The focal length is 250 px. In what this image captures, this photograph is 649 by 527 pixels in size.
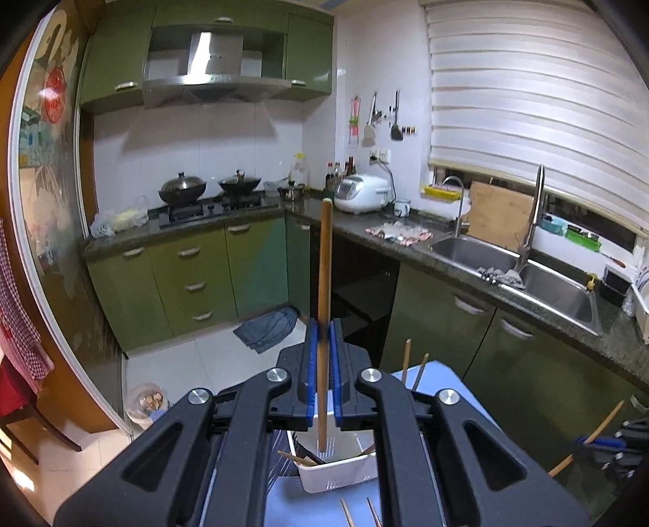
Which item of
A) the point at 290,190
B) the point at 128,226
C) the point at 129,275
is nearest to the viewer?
the point at 129,275

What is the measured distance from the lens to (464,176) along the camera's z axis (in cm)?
118.5

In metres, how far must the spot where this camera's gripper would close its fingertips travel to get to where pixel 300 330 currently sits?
1.63

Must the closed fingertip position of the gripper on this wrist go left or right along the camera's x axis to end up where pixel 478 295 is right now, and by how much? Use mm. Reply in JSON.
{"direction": "right", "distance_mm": 485}

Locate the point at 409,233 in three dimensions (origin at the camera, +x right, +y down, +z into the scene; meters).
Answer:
(0.379, -0.141, 1.029)

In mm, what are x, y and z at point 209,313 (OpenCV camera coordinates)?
(-732, 307, 1493)

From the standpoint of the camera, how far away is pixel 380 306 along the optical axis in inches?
41.70

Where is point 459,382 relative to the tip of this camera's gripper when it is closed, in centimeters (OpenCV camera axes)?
(29.6, 21.6, 30.3)

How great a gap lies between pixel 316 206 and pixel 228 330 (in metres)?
1.04

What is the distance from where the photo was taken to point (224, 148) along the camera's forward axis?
1648 millimetres

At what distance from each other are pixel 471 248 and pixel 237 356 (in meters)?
1.42

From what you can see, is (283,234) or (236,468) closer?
(236,468)

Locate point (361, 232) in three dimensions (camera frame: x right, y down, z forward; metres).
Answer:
(0.172, -0.146, 1.075)

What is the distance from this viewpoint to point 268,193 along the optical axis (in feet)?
5.87

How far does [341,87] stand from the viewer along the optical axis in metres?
1.52

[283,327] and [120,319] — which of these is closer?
[120,319]

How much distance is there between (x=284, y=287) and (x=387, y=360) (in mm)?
951

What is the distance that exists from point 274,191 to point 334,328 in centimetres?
182.4

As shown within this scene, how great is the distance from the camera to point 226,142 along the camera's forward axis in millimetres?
1635

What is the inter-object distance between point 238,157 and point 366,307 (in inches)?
58.10

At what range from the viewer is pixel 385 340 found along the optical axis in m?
1.09

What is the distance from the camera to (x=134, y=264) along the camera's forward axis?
1084mm

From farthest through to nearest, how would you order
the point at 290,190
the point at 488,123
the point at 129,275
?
the point at 290,190 → the point at 129,275 → the point at 488,123

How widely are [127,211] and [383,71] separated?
1879 mm

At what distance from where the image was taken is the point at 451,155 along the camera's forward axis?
3.886 feet

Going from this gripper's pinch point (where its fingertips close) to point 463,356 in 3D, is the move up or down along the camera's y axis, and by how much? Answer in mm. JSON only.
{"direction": "down", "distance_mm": 286}
